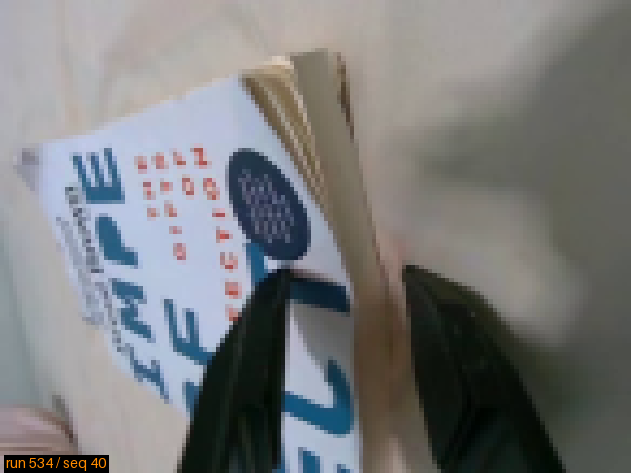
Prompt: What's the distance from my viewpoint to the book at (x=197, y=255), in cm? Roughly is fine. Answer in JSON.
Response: {"answer_cm": 14}

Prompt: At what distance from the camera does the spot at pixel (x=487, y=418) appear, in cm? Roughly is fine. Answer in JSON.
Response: {"answer_cm": 7}

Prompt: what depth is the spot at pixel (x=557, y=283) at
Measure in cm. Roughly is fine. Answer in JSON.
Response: {"answer_cm": 8}

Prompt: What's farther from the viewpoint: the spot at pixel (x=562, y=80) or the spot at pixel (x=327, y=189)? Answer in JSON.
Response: {"answer": "spot at pixel (x=327, y=189)"}

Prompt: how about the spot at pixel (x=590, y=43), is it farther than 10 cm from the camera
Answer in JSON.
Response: {"answer": false}

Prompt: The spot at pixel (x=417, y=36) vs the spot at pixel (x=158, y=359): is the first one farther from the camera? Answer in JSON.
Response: {"answer": false}

